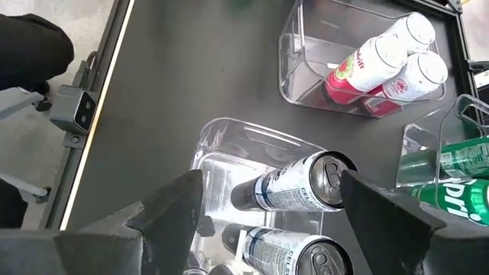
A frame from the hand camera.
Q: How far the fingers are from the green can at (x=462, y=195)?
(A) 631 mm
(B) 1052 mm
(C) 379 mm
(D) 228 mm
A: C
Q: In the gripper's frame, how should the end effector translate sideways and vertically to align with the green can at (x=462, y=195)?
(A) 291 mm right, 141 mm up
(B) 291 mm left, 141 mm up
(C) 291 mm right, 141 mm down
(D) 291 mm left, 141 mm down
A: C
